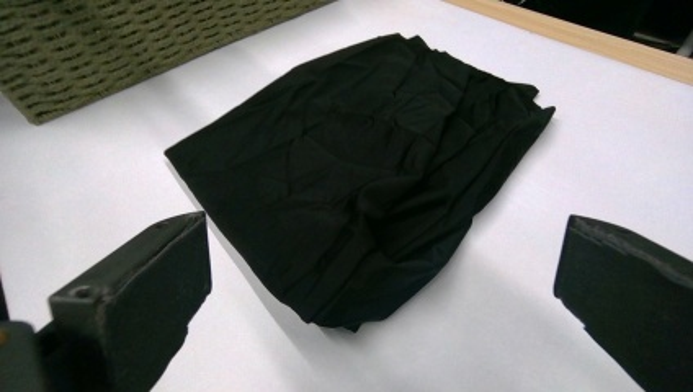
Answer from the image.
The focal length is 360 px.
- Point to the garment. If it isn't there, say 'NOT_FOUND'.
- (360,164)
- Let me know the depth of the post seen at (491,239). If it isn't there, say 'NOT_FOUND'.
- NOT_FOUND
